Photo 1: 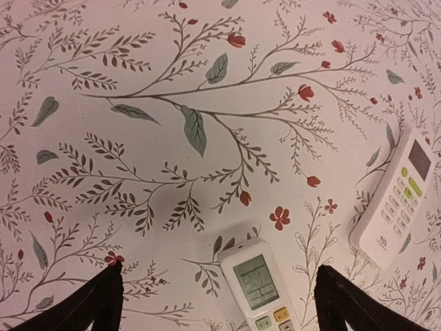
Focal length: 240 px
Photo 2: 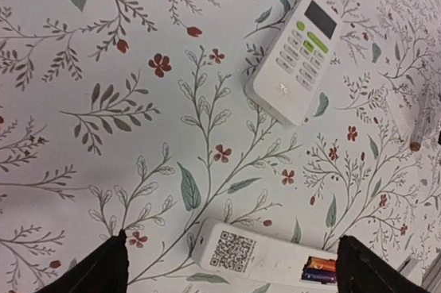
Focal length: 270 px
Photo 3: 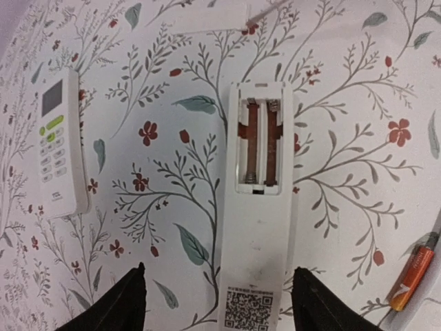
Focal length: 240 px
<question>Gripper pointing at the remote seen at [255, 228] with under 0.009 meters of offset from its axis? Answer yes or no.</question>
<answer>No</answer>
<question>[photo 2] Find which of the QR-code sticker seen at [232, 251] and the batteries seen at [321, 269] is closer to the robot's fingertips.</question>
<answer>The QR-code sticker is nearest.</answer>
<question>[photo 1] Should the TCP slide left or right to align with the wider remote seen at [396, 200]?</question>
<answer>right</answer>
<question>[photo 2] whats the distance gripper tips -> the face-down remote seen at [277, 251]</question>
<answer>Roughly 0.112 meters.</answer>
